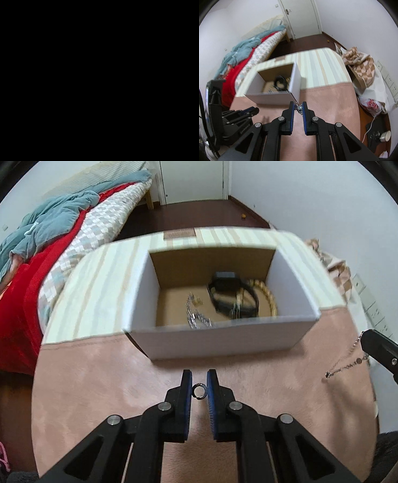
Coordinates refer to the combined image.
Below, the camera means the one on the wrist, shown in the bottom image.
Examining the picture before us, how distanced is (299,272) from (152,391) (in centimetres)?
32.7

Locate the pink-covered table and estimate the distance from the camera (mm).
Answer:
(89, 390), 166 mm

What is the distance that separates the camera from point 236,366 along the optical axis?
0.18 m

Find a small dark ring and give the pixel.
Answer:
[199, 391]

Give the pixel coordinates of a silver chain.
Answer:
[197,315]

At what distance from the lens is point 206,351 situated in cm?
17.5

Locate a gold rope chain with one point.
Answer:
(270, 299)

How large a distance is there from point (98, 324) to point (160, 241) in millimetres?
233

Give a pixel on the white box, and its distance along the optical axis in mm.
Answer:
(224, 340), 155 mm

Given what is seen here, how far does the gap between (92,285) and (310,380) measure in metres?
0.40

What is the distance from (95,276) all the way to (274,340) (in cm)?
34.1

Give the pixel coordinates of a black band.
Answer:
(232, 293)

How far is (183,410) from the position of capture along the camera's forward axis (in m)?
0.08

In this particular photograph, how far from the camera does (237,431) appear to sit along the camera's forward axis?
0.06 m

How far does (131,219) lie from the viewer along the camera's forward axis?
159.6 centimetres

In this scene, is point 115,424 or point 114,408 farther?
point 114,408

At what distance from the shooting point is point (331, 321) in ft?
0.69

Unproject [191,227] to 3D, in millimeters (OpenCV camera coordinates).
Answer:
(-61, -857, 1312)

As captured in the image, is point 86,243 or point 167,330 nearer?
point 167,330

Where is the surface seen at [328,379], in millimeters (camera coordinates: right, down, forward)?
(176, 75, 161)

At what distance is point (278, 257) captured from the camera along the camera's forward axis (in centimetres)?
19.4

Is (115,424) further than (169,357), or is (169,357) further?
(169,357)

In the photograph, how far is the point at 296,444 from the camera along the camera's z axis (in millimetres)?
44
